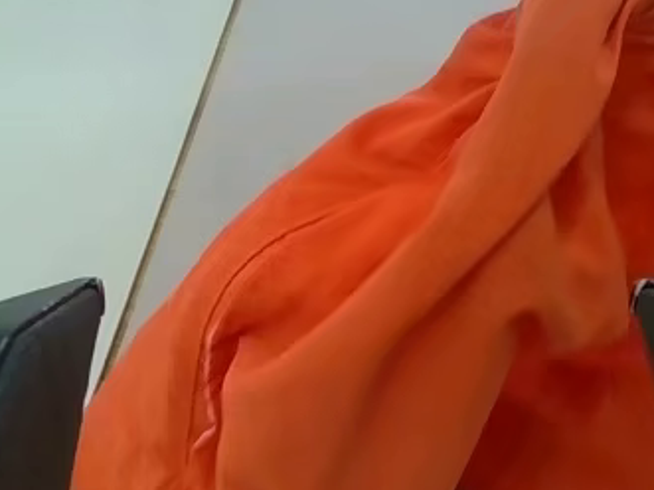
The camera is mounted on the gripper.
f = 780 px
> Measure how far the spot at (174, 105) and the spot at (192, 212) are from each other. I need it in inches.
4.5 in
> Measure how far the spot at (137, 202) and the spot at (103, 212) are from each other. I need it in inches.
0.8 in
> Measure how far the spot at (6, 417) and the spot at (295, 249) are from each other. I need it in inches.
4.9 in
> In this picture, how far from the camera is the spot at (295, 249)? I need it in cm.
19.2 cm
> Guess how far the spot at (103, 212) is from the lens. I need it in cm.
44.2 cm
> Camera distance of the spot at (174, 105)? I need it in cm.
50.8 cm
